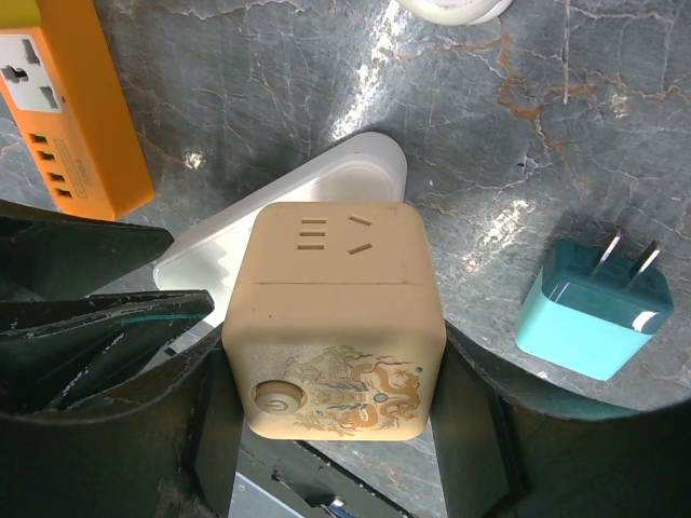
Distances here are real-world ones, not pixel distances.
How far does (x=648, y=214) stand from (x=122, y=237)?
22.2 centimetres

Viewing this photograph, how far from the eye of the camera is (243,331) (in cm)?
10.3

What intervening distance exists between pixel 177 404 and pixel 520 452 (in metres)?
0.06

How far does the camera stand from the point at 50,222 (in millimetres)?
179

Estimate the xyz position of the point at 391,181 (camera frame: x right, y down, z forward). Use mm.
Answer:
(18, -29, 156)

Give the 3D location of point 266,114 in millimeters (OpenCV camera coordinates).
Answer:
(-35, -67, 194)

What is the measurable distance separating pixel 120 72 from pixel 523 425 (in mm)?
239

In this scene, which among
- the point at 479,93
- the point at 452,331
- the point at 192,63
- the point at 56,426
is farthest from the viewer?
the point at 192,63

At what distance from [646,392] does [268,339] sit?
18.9cm

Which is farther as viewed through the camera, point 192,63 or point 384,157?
point 192,63

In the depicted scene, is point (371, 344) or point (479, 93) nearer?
point (371, 344)

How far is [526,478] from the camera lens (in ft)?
0.20

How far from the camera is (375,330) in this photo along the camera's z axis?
101mm

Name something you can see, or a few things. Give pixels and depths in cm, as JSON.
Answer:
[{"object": "teal plug", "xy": [588, 312], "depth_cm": 15.4}, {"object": "beige cube plug", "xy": [334, 312], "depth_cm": 10.3}]

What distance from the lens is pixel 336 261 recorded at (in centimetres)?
11.6

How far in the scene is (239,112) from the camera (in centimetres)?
19.9

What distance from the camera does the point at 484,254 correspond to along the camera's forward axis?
0.19 metres

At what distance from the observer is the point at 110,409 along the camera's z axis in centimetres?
6.9
